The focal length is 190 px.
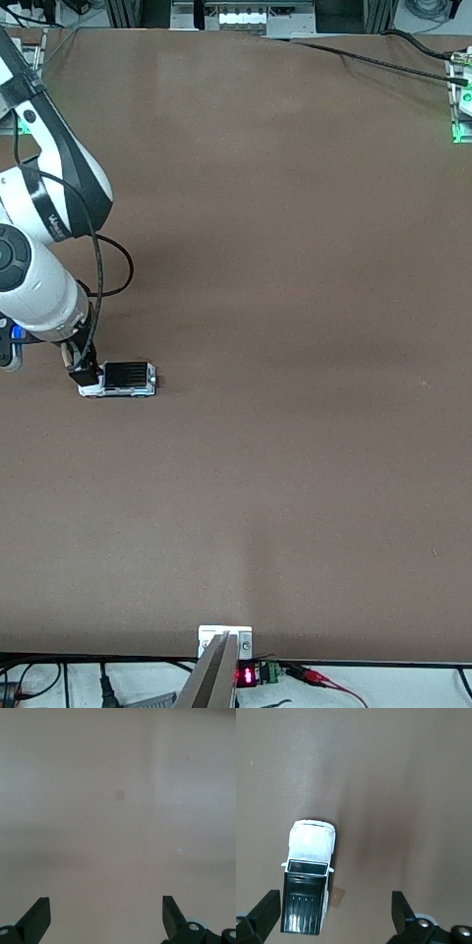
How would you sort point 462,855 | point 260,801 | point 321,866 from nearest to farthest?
point 321,866
point 260,801
point 462,855

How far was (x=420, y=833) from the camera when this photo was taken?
0.248 m

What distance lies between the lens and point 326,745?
0.220 m

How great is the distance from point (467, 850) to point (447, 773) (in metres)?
0.106

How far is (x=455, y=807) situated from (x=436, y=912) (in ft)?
0.493

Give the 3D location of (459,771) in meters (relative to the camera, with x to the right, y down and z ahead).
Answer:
(0.130, -0.067, 0.236)

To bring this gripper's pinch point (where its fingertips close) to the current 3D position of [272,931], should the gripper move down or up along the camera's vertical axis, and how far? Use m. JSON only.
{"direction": "down", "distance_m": 0.085}

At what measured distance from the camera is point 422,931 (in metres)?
0.098

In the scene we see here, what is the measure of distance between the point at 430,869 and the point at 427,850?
27 mm

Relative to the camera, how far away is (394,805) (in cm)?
23.8

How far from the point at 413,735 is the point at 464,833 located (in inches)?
5.62

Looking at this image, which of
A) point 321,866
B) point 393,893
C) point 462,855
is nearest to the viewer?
point 393,893

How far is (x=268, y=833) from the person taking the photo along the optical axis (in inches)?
9.20

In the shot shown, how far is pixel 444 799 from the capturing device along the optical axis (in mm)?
242

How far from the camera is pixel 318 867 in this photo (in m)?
0.204

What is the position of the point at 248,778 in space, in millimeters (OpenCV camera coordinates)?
(-123, -56, 220)

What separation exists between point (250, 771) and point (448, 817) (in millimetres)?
249

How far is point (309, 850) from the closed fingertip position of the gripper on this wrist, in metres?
0.065

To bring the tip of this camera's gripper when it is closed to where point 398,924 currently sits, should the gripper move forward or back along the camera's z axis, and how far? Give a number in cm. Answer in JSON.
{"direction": "back", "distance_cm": 3.7}

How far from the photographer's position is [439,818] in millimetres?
246

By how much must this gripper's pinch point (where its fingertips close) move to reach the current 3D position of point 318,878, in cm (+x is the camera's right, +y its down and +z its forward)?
(-2.3, -0.5, 3.6)

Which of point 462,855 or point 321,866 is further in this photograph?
point 462,855

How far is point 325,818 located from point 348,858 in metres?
0.059

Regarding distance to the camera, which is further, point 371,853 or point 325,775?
point 371,853

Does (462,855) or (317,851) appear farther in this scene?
(462,855)

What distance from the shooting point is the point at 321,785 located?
0.227 m

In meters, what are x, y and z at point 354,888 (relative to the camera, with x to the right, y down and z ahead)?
(0.001, 0.084, 0.255)
